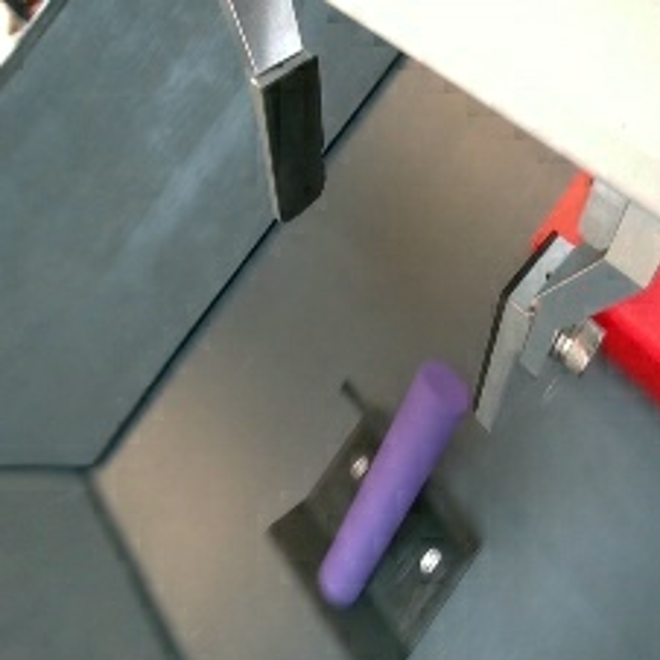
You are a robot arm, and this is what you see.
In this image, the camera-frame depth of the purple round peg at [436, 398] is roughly 25 centimetres.
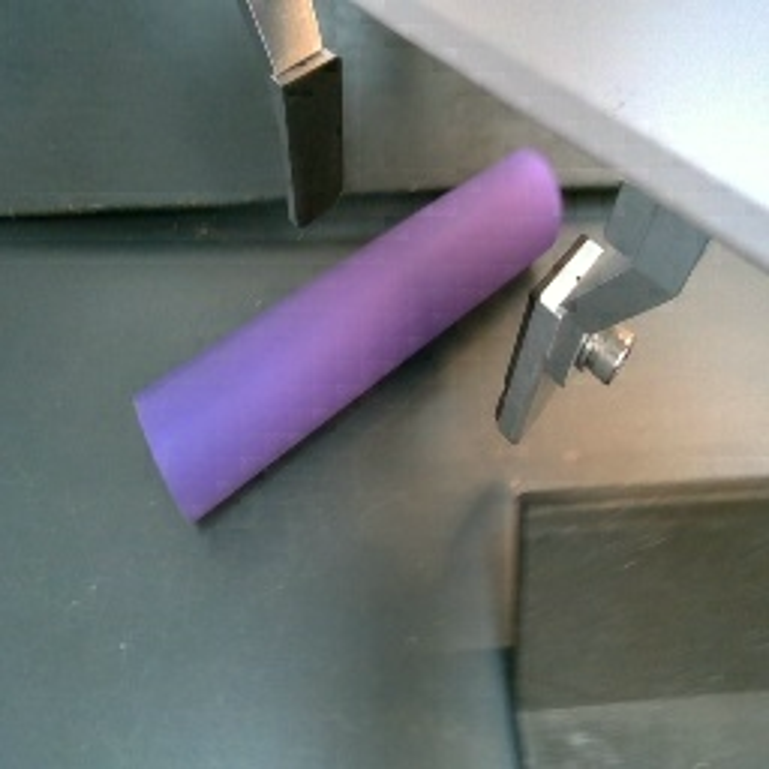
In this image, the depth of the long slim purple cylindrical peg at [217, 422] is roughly 13 centimetres.
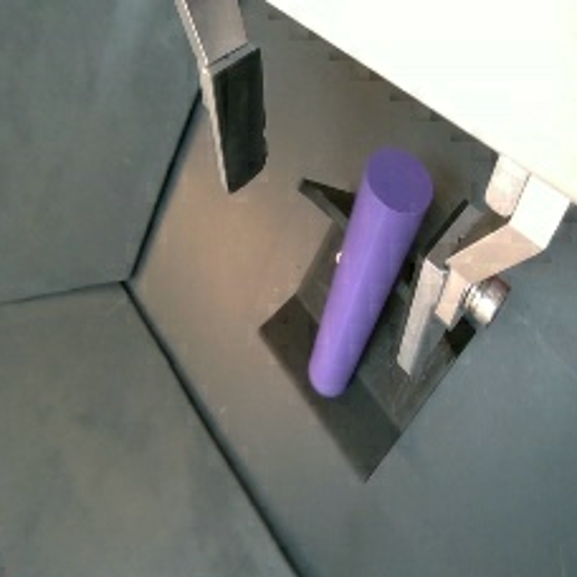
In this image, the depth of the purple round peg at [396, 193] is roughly 18 centimetres.
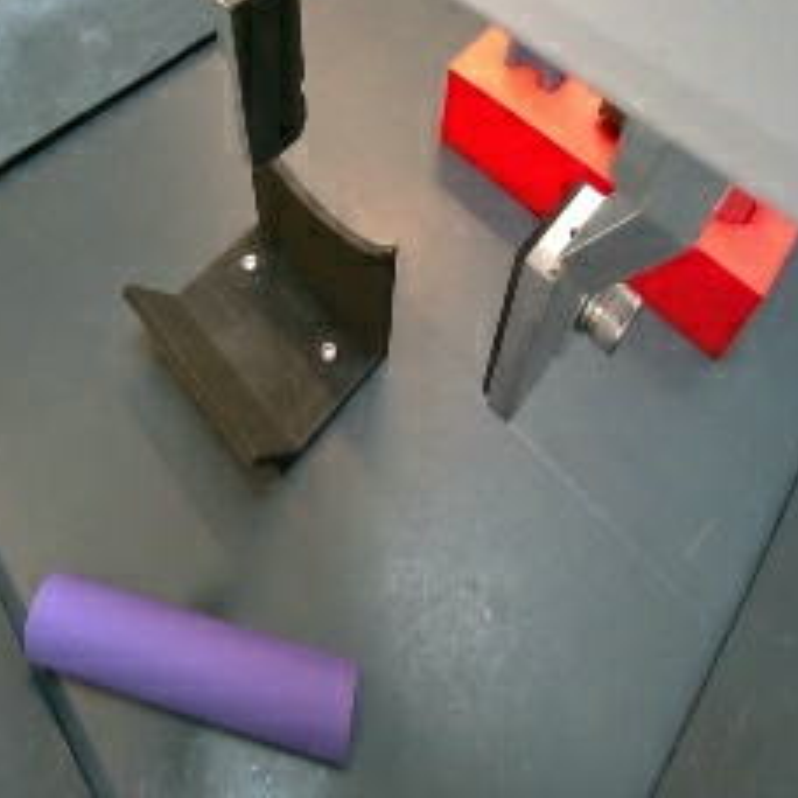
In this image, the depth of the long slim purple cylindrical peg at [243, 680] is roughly 23 centimetres.
